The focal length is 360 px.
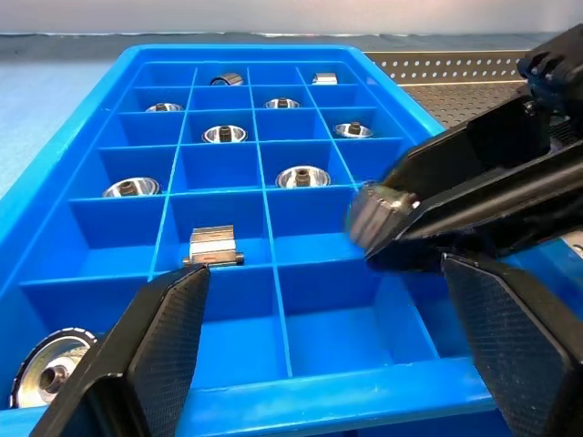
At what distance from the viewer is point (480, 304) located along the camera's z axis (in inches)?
3.30

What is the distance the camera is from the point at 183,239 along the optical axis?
20.0 cm

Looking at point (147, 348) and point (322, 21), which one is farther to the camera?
point (322, 21)

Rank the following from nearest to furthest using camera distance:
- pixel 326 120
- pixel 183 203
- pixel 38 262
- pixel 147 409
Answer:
pixel 147 409 < pixel 38 262 < pixel 183 203 < pixel 326 120

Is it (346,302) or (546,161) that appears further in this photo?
(346,302)

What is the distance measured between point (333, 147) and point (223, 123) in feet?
0.289

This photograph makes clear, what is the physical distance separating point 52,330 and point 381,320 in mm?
144

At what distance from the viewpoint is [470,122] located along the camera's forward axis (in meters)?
0.140

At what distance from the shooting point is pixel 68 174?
17.7 centimetres

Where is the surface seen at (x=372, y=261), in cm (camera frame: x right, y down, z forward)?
(2.9, 1.4, 12.9)

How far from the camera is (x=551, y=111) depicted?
4.95 inches

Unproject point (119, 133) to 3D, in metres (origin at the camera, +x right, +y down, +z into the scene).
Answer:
(-0.119, -0.061, 0.245)

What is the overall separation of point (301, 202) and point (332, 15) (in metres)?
0.543

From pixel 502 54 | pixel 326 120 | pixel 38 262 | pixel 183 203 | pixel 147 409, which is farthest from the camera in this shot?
pixel 502 54

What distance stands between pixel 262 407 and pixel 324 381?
18 millimetres

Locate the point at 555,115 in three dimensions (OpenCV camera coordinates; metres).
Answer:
(0.093, -0.038, 0.125)

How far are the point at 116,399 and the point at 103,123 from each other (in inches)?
8.25

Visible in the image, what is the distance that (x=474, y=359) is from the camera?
0.087 meters

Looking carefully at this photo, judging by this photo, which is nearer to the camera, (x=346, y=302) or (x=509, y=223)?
(x=509, y=223)

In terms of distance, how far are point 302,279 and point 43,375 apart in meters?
0.102

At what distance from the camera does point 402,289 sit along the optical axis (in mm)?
147

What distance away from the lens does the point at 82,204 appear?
0.173 meters

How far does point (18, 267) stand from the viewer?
132 millimetres
